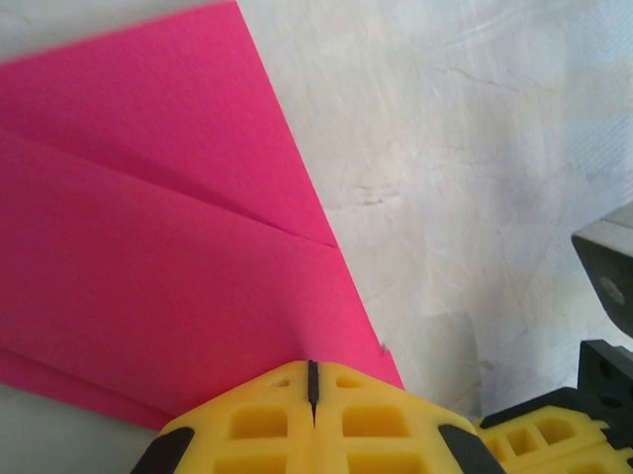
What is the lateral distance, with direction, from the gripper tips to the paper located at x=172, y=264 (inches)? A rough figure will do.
left 1
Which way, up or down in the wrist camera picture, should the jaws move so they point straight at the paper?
up
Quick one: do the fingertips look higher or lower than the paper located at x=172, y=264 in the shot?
lower
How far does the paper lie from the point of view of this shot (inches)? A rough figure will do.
3
